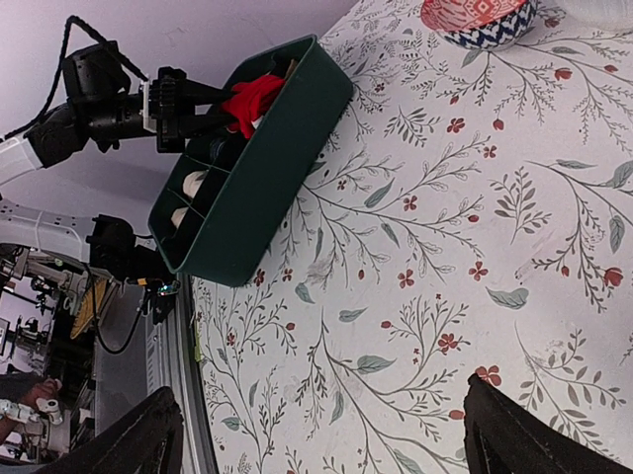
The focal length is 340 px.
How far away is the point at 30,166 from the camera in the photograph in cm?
33.1

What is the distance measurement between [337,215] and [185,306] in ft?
0.952

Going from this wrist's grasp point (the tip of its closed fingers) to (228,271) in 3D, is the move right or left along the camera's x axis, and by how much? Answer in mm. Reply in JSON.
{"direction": "left", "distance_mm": 96}

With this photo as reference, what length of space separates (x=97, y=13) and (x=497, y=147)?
645 mm

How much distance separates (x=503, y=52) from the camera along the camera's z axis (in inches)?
9.70

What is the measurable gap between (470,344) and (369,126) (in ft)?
0.780

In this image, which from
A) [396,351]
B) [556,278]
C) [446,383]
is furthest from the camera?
[396,351]

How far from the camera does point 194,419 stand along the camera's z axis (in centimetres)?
35.1

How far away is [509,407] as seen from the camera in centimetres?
7.1

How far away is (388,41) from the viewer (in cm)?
38.2

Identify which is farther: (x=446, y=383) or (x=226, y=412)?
(x=226, y=412)

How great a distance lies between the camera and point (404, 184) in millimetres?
274

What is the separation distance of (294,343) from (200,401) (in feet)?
0.581

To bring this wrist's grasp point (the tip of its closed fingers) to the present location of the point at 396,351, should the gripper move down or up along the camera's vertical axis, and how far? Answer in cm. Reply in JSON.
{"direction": "down", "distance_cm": 2.8}

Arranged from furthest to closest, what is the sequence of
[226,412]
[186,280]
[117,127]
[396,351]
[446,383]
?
[186,280]
[117,127]
[226,412]
[396,351]
[446,383]

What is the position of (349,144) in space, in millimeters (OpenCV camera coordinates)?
(33, -95, 347)

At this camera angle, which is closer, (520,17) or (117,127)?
(520,17)

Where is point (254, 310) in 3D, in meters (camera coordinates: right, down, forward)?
(-0.067, 0.080, 0.345)

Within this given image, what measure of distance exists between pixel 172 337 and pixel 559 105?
54.1cm

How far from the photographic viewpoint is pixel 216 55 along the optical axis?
55.3cm

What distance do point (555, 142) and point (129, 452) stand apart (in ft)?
0.898

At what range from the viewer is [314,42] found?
32.0 cm

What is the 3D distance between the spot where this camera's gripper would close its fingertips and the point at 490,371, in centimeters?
12.7

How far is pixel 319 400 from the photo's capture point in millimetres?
243

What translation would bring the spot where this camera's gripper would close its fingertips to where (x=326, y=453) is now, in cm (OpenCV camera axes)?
(0.5, 11.1, 12.2)

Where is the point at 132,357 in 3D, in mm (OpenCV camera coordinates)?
(-358, 237, 553)

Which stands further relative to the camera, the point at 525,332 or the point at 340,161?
the point at 340,161
